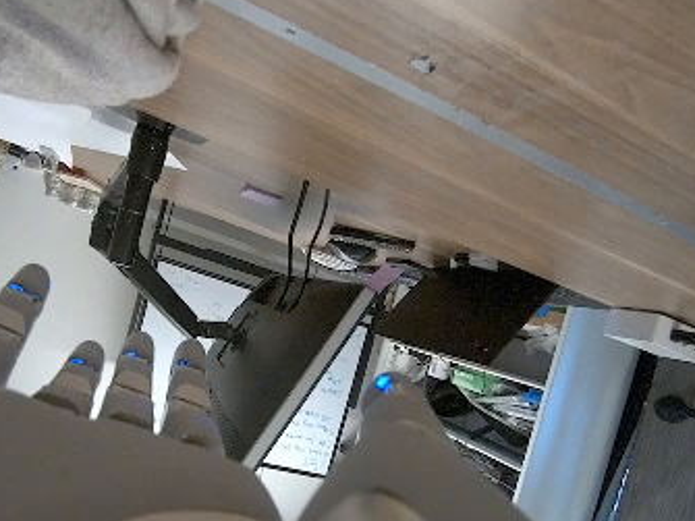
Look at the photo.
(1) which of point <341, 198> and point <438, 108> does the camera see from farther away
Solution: Point <341, 198>.
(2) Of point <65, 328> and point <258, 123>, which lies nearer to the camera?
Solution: Point <258, 123>.
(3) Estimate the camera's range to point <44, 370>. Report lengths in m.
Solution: Around 1.792 m.
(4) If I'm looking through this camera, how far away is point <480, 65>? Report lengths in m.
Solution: Around 0.314 m.
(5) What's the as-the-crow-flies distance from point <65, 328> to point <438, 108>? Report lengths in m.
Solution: Around 2.032 m.
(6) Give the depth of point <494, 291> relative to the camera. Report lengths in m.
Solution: Around 0.924 m.
